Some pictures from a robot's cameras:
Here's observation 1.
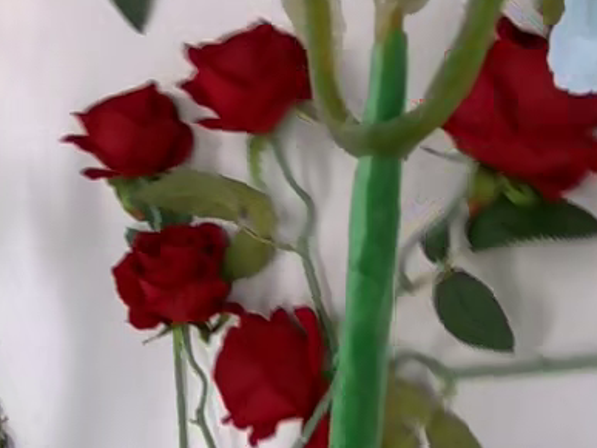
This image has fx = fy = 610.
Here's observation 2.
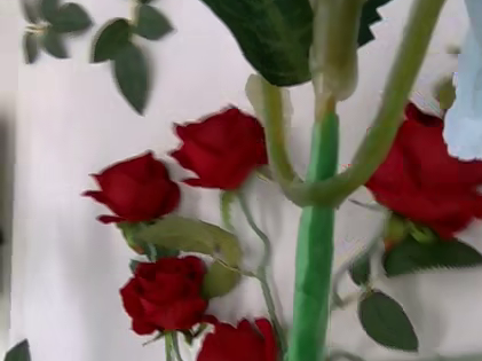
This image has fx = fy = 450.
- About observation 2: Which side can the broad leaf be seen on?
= right
